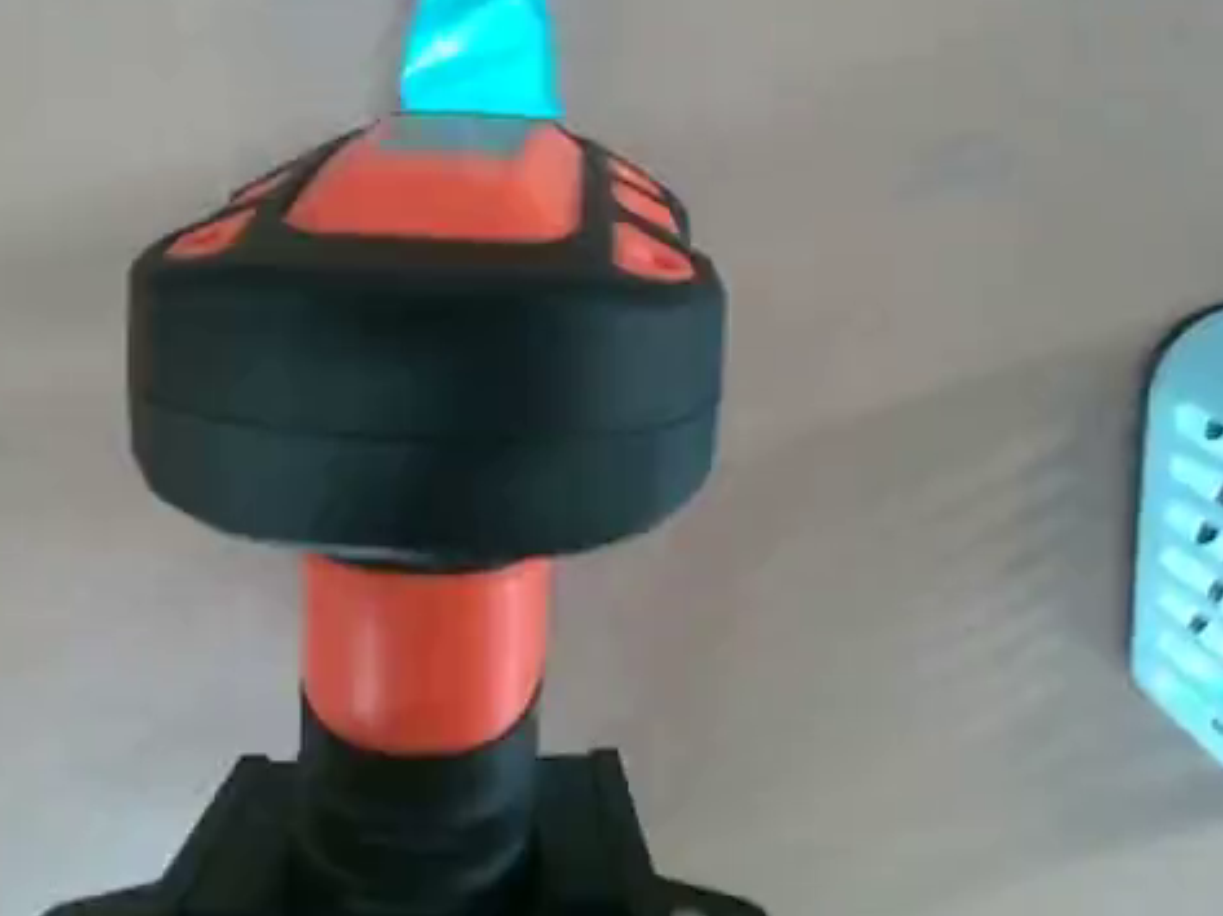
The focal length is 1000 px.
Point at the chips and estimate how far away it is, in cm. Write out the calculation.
Pixel: (477, 32)
Endpoints: (412, 14), (549, 14)
Apparent span = 549 − 412 = 137 px
True span ≈ 3.1 cm
Distance from the camera = focal length × true span / apparent span = 1000 × 3.1 / 137 = 22.6 cm
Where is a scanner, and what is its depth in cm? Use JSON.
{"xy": [427, 368], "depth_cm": 7.6}
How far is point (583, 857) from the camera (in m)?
0.11
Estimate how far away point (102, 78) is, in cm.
25.5
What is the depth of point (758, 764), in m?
0.40
